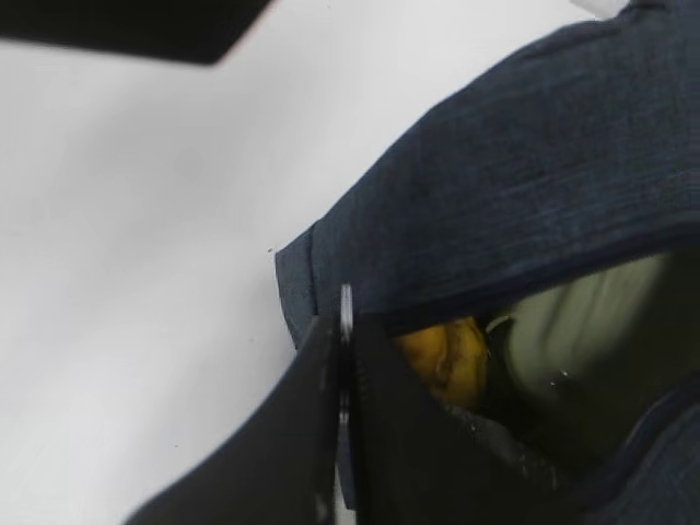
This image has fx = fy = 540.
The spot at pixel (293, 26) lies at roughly 394 millimetres from the camera.
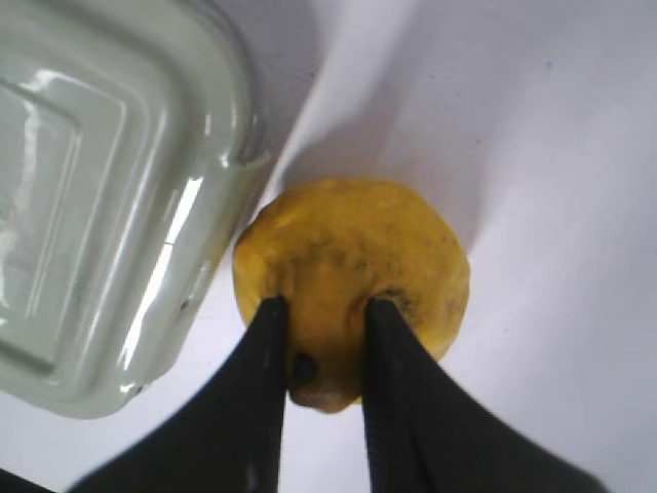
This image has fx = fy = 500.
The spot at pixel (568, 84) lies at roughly 167 millimetres from the camera.
